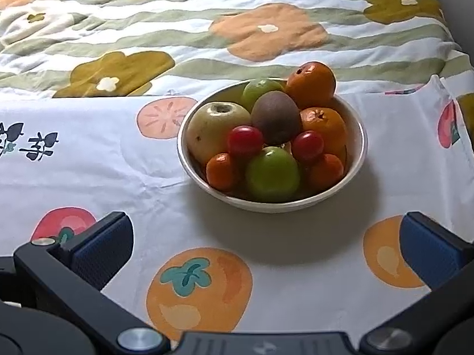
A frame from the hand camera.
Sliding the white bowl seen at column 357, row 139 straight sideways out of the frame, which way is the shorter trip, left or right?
right
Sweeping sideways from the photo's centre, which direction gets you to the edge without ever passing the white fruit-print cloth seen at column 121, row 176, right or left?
right
